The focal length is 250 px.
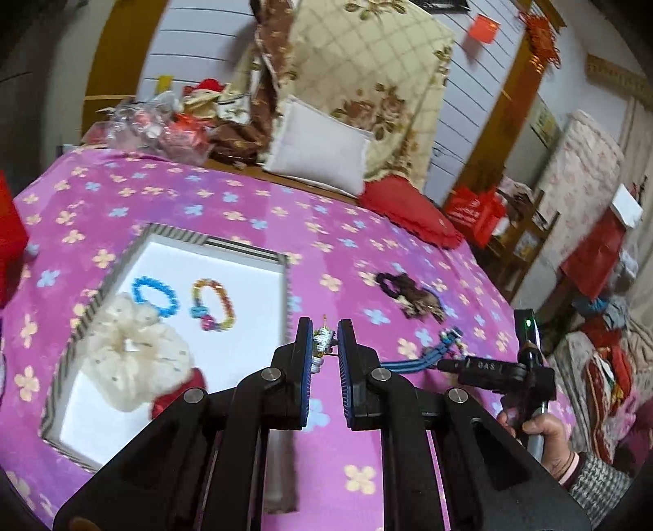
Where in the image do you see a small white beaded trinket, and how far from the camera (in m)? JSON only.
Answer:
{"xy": [322, 342], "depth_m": 0.116}

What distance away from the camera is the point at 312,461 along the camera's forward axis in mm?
191

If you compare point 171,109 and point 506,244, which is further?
point 506,244

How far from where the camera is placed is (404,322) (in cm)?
41.8

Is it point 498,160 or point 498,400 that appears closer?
point 498,400

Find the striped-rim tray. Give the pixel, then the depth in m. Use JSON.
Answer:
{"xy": [212, 241], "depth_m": 0.344}

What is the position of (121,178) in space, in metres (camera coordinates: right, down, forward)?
(-0.473, -0.208, 0.422)

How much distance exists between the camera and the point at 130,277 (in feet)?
0.860

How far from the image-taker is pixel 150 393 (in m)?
0.156

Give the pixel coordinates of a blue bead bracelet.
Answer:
[155, 294]

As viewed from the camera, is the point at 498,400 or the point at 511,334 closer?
the point at 498,400

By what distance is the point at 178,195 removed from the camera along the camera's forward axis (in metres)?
0.460

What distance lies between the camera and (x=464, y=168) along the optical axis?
1280 mm

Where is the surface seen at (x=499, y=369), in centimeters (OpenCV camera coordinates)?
(20.2, 11.7, 21.9)

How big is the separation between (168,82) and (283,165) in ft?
2.200

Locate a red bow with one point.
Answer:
[178,389]

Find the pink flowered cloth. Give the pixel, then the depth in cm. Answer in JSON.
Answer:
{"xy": [245, 212], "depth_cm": 50.3}

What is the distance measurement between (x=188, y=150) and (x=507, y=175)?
1.849 metres

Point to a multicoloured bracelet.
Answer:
(213, 304)

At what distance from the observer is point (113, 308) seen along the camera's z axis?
19.5 cm

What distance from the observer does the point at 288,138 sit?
0.870 metres

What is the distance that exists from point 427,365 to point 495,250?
117.7 cm

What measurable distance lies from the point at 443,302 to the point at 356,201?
569 millimetres
